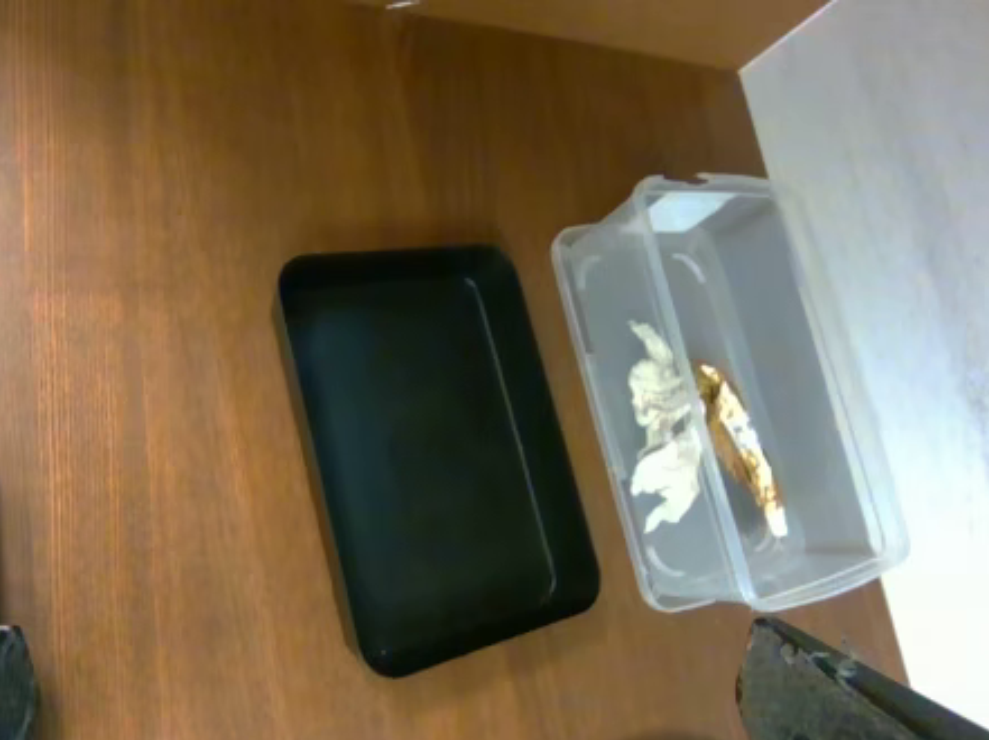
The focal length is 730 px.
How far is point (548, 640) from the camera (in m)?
0.520
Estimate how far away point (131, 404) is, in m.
0.440
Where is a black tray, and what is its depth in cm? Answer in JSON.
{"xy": [429, 415], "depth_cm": 52.1}
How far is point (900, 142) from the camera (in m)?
0.644
